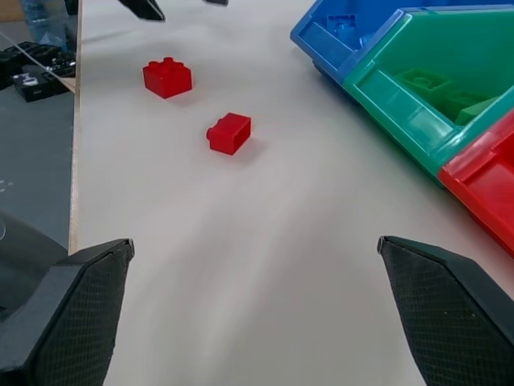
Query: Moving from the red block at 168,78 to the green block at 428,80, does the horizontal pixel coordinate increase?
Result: Yes
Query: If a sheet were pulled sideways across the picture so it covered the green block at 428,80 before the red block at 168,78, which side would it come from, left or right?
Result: Right
